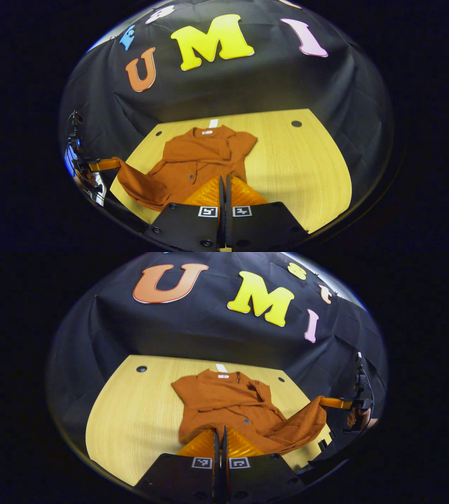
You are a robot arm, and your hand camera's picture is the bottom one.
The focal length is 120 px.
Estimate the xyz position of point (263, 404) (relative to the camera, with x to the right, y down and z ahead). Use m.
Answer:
(0.158, 0.119, 0.428)

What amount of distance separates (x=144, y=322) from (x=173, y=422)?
1.622ft

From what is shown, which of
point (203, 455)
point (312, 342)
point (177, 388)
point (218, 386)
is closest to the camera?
point (203, 455)

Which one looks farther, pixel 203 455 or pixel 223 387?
pixel 223 387

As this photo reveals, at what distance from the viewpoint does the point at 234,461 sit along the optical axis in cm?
6.0

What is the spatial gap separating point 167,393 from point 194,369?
214mm

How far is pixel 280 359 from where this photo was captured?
2.328 ft

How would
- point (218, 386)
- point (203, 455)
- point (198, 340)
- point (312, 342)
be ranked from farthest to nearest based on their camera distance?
point (312, 342) > point (198, 340) > point (218, 386) > point (203, 455)

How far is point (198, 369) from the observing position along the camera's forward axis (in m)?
0.537

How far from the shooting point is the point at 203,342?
0.530 meters

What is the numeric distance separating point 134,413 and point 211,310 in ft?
1.749

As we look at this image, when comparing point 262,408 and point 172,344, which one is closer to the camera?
point 262,408

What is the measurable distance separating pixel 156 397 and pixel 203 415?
0.175 meters

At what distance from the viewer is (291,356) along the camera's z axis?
28.01 inches

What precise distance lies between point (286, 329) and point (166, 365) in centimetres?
68.4

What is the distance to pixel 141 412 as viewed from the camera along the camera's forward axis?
26.5 centimetres

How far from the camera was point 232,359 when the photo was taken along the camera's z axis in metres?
0.646

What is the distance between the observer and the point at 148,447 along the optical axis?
0.620ft

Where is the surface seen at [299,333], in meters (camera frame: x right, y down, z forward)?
(0.486, -0.330, 0.572)

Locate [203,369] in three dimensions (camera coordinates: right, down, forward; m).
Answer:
(-0.099, -0.046, 0.547)

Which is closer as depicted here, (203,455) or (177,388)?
(203,455)

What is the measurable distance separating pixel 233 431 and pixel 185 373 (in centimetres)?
42.2

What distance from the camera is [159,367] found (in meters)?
0.473
